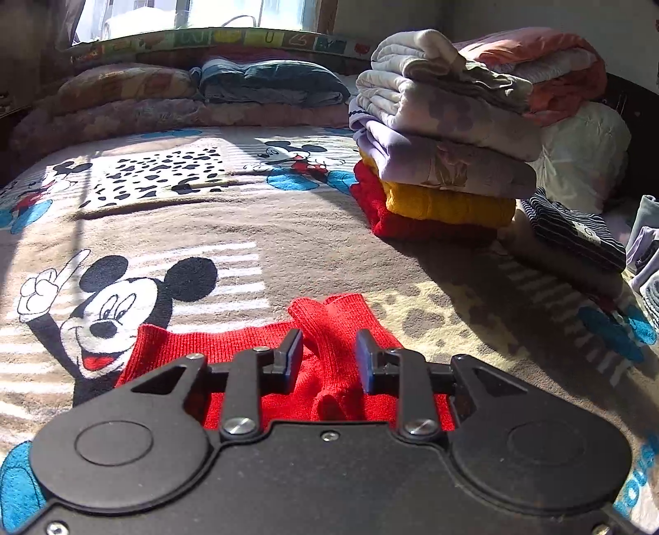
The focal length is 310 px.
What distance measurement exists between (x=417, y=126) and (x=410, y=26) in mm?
1674

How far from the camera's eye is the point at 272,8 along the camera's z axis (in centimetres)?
113.5

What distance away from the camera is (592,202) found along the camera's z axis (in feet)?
1.882

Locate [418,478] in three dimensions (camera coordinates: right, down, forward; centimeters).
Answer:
(1.7, 4.1, 4.6)

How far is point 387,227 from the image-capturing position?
37.8 cm

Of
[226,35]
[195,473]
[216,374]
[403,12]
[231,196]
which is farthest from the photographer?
[403,12]

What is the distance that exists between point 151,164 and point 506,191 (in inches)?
26.10

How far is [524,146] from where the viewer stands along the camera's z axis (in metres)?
0.314

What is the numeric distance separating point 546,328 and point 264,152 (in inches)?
25.67

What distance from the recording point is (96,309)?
222mm

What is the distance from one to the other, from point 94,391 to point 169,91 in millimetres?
1079

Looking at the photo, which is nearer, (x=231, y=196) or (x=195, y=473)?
(x=195, y=473)

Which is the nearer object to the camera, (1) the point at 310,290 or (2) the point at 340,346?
(2) the point at 340,346

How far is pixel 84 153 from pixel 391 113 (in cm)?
85.8

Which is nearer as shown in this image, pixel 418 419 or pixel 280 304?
pixel 418 419

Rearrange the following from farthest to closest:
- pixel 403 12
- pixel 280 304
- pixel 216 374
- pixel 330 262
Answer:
1. pixel 403 12
2. pixel 330 262
3. pixel 280 304
4. pixel 216 374

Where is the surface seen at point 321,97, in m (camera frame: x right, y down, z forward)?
(-0.034, -0.627, 1.032)

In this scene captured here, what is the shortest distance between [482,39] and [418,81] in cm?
82.0

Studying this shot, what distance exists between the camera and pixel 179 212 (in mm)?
382

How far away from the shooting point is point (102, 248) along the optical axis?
0.296m

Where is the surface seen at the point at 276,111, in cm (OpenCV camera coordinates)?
(-19.2, -53.9, 97.2)

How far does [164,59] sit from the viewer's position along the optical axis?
39.93 inches

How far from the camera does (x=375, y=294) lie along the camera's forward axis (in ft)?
0.985
